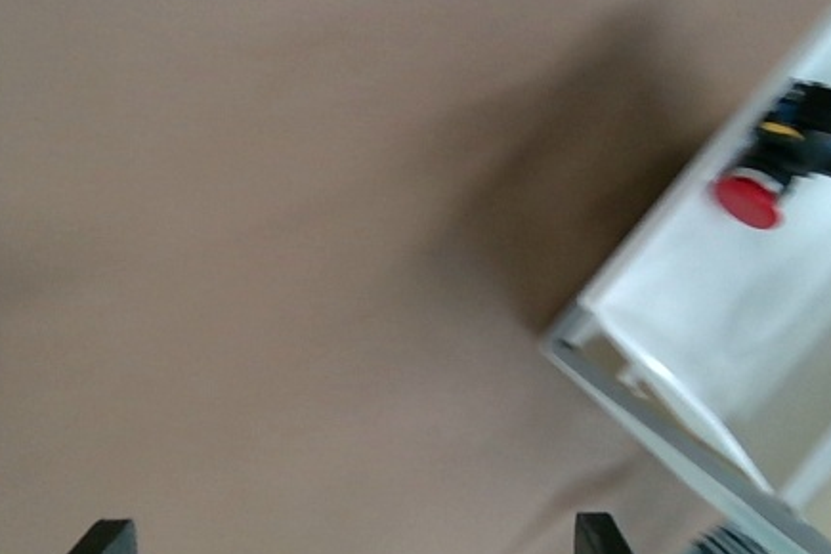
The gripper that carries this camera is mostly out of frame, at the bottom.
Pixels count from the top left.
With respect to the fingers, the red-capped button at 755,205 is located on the right.
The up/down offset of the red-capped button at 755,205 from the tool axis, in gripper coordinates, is 0.067 metres up.
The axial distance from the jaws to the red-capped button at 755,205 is 0.231 metres.
